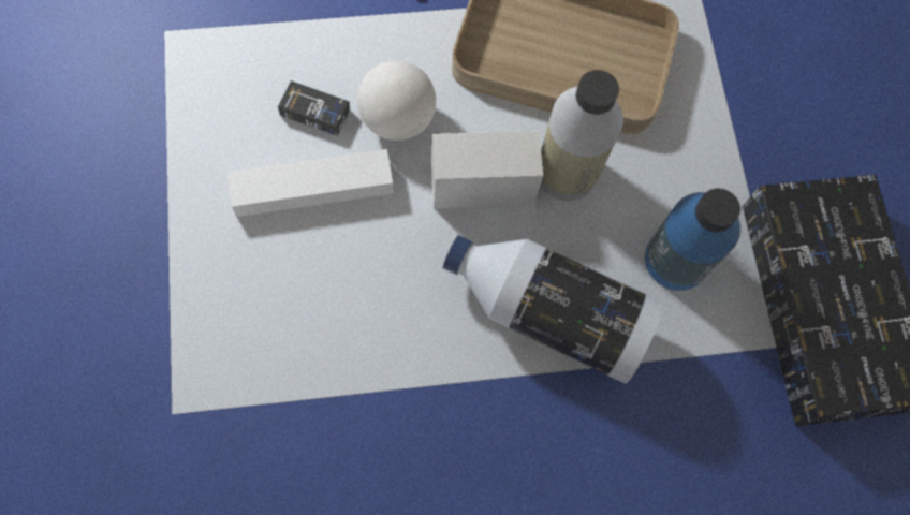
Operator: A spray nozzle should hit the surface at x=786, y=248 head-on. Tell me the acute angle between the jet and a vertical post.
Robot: 0 deg
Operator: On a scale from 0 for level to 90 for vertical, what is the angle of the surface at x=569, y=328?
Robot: 44 deg
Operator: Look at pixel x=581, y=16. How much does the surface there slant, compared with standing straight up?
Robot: 90 deg
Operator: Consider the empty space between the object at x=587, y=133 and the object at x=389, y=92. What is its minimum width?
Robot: 95 mm
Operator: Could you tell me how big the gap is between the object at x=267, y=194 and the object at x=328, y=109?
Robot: 29 mm
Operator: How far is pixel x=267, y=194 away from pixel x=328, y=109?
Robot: 95 mm
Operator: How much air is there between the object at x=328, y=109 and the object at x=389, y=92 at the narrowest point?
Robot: 12 mm
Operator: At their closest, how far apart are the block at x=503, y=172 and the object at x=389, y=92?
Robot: 21 mm
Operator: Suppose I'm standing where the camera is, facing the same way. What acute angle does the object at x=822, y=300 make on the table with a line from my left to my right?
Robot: 83 deg
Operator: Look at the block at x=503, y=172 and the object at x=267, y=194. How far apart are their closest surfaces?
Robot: 34 mm
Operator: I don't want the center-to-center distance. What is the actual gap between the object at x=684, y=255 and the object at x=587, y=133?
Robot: 65 mm
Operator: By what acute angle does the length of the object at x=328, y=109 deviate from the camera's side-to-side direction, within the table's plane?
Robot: 20 deg
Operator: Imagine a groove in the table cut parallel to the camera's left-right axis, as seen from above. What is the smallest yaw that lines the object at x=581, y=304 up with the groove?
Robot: 26 deg
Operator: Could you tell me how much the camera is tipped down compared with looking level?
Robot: 70 deg
